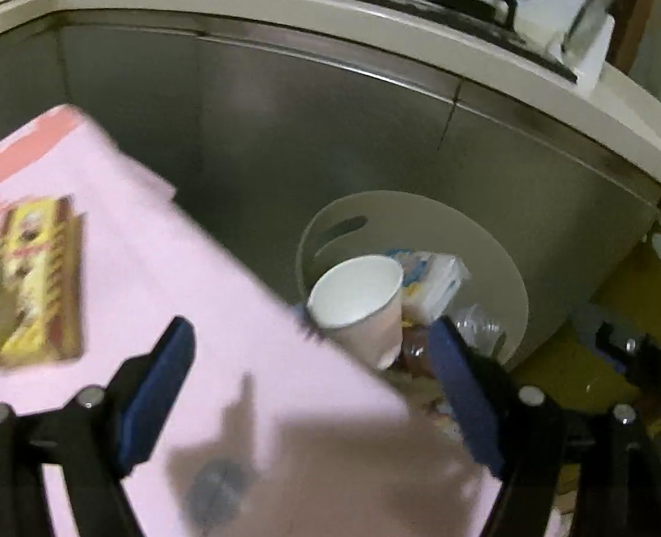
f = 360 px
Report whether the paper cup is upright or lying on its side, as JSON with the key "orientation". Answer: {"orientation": "upright"}
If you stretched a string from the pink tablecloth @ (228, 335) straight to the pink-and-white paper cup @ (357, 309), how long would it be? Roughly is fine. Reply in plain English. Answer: I get 10 cm.
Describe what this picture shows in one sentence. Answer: Two dark gripper fingers reach over a pink-covered surface with a yellow package on it, near a paper cup and a bin holding a packet and clear plastic, with metal cabinets behind.
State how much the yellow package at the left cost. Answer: Can't tell from the photo.
